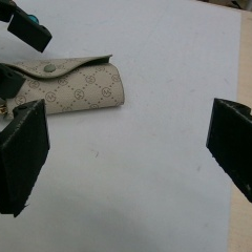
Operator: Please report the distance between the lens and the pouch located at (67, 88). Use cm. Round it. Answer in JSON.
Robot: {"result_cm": 19}
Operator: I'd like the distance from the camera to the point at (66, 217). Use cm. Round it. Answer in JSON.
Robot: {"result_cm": 14}
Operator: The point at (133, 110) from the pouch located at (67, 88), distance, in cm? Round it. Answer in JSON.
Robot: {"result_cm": 6}
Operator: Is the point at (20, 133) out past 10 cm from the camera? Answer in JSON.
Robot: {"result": false}
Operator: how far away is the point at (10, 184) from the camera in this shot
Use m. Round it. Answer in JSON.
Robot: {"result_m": 0.07}
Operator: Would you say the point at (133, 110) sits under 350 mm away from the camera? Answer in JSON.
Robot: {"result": true}
